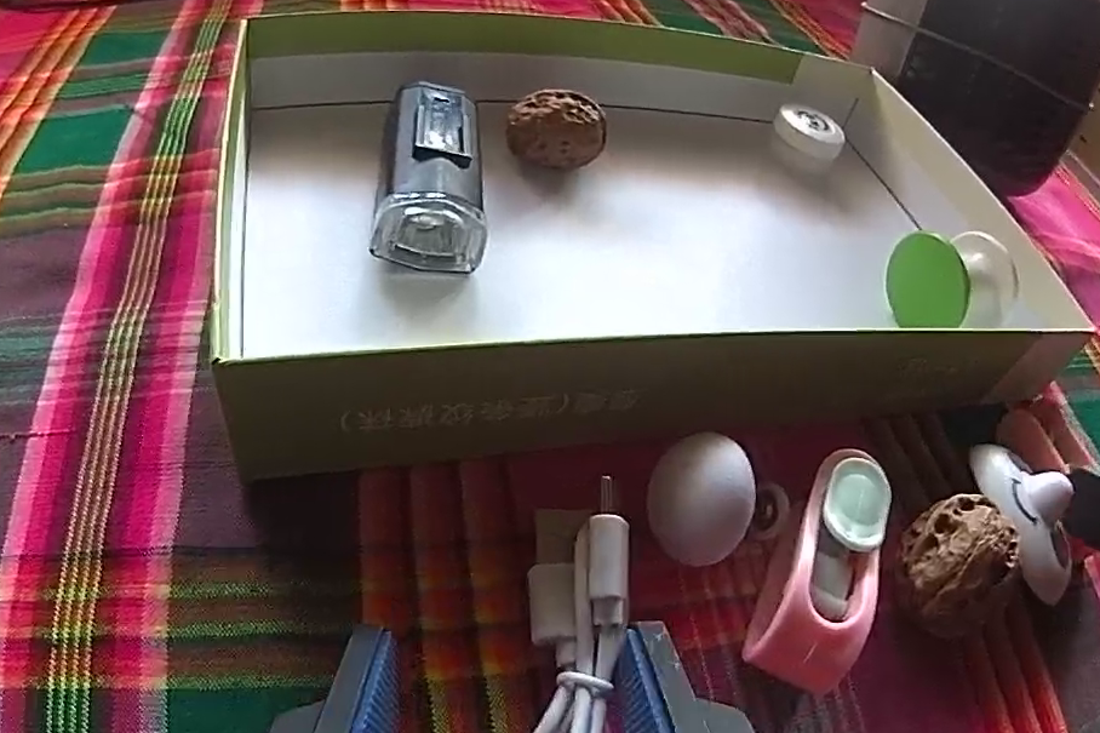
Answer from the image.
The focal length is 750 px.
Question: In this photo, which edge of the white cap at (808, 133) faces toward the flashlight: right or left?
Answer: left

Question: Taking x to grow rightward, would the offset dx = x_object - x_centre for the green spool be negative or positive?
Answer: positive

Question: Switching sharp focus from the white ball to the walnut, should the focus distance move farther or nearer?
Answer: farther

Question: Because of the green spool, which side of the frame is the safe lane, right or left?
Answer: left

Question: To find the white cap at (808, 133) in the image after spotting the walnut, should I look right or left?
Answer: right

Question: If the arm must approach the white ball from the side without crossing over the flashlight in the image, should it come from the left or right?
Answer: right

